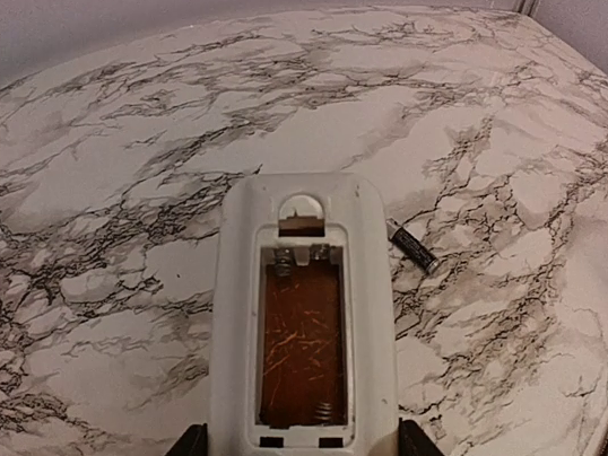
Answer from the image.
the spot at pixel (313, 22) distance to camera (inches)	16.8
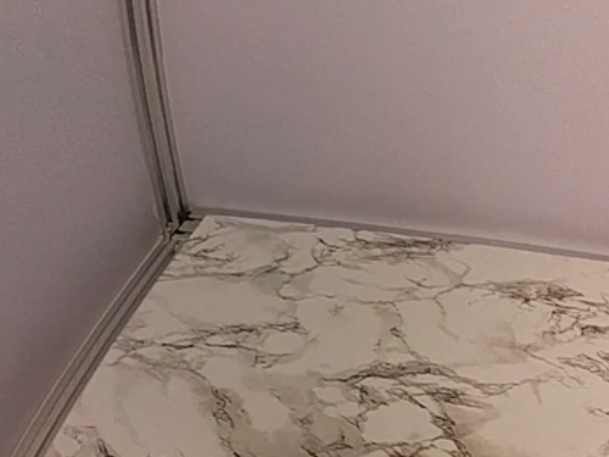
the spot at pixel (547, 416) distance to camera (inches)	12.7
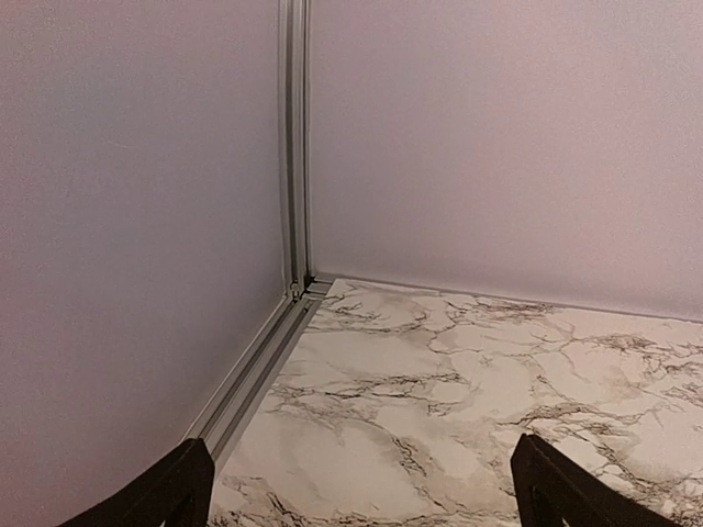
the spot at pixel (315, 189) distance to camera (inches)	19.3
